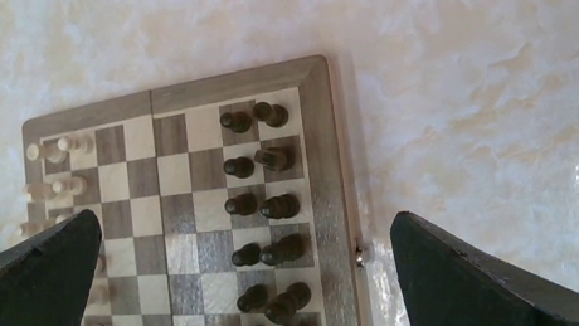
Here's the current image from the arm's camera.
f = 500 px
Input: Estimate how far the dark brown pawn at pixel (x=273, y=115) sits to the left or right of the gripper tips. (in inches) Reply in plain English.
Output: Roughly 0.6 inches to the right for the dark brown pawn at pixel (x=273, y=115).
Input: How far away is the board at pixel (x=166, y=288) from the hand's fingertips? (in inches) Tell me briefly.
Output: About 10.1 inches from the board.
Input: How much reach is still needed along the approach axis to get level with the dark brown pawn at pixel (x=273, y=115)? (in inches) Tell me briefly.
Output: 6.1 inches or so.
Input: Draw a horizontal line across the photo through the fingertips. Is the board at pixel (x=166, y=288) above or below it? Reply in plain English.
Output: In the photo, the board at pixel (x=166, y=288) is below the fingertips.
